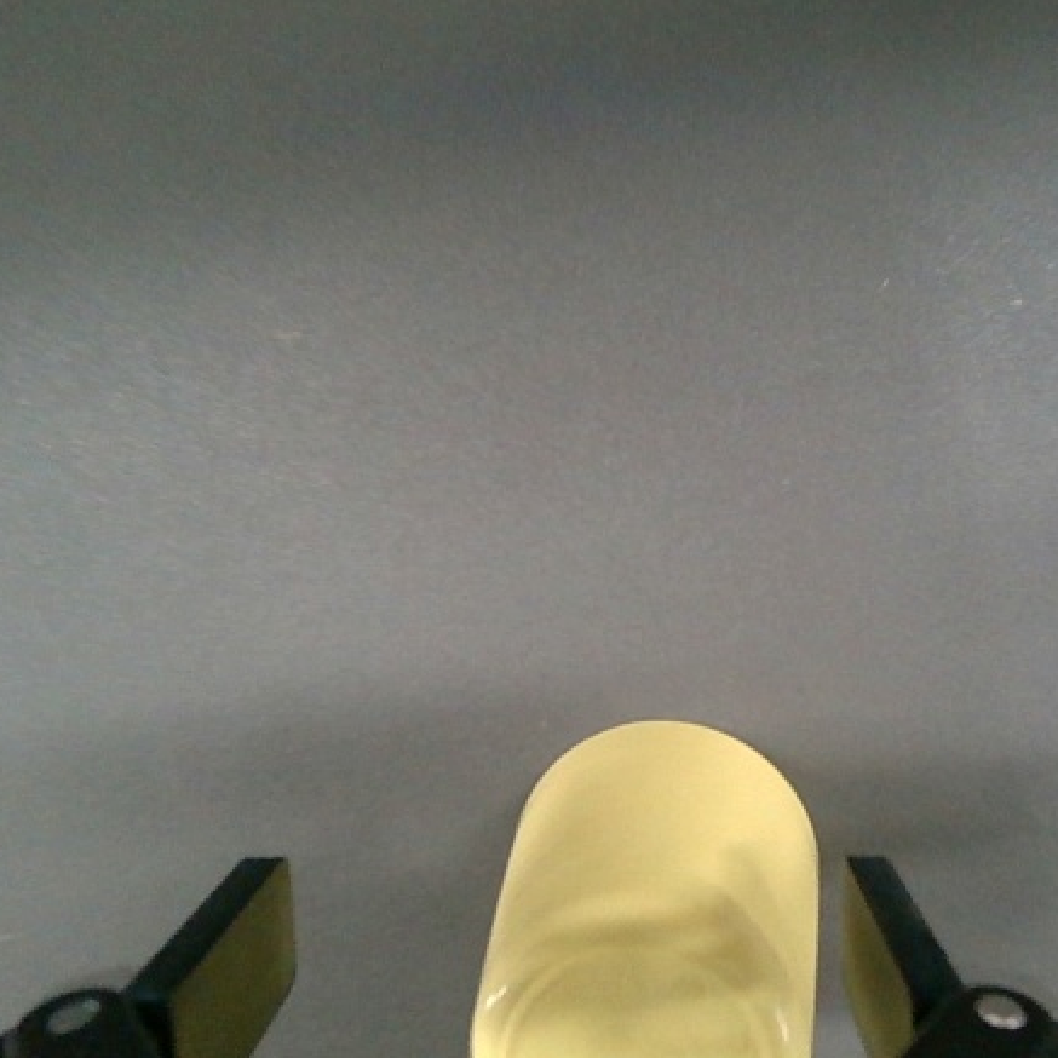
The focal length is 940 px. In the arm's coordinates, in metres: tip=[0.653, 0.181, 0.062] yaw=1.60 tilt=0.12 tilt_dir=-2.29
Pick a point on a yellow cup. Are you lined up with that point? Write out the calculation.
Yellow cup: pixel (642, 1010)
Going straight down, the gripper lands at: (548, 899)
Error right in the picture ~ 0.017 m
Error up in the picture ~ -0.014 m
Picture right, in the arm's axes = (cos(yaw), sin(yaw)) = (cos(1.60), sin(1.60)) = (-0.029, 1.000)
Picture up, in the arm's axes = (-sin(yaw), cos(yaw)) = (-1.000, -0.029)
Move = error right * picture right + error up * picture up = 0.017 * (-0.029, 1.000) + (-0.014) * (-1.000, -0.029) = (0.014, 0.017) m
Goal = tip + move = (0.653, 0.181) + (0.014, 0.017) = (0.667, 0.198) m
Length of the move = sqrt(0.014**2 + 0.017**2) = 0.022 m
Lined up (within 0.02 m)? 0.022 >= 0.02, so no
